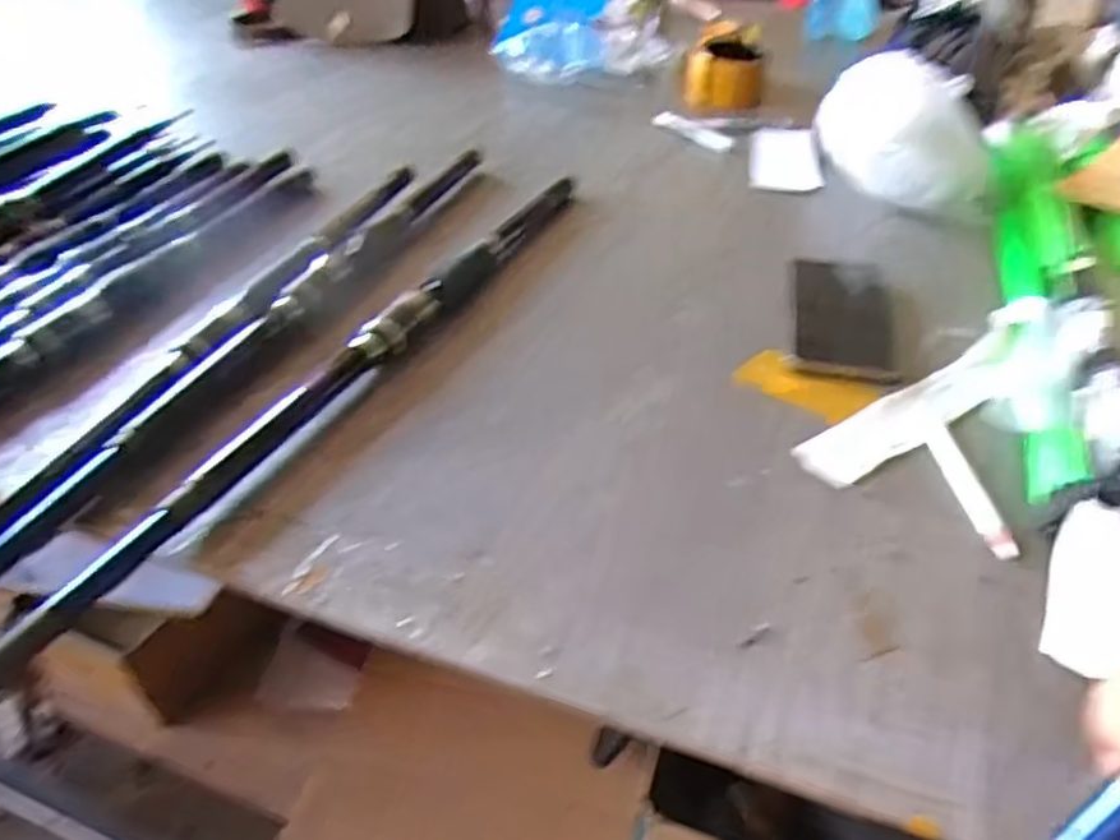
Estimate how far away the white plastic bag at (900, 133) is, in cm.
80.0
